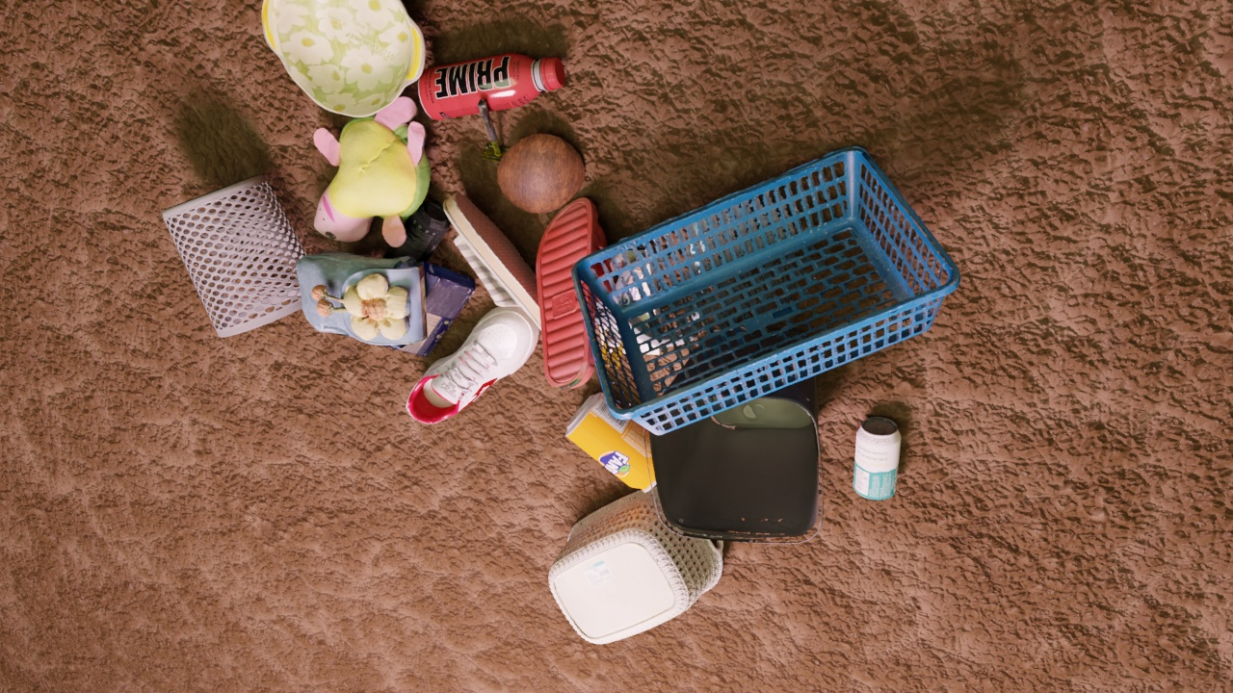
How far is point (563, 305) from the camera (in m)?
1.073
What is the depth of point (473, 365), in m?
1.194
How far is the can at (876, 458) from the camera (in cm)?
114.6
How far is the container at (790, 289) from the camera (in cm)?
95.8
